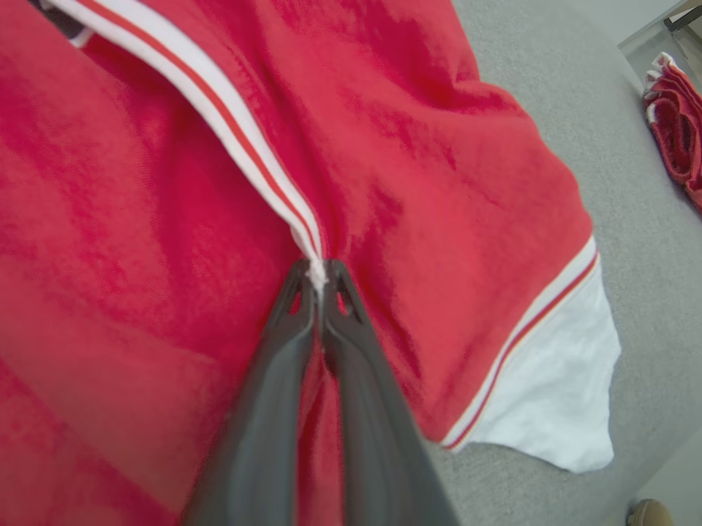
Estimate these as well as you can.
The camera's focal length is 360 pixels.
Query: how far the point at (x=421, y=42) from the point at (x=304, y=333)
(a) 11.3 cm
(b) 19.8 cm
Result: a
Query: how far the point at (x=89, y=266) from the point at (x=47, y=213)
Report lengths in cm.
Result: 1.7 cm.
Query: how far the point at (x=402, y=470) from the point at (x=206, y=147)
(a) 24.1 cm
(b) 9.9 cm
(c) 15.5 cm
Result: b
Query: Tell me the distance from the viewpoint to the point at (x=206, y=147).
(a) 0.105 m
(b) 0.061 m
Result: a
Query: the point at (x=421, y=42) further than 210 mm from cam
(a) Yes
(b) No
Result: b
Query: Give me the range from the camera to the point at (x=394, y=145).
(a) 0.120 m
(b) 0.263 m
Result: a
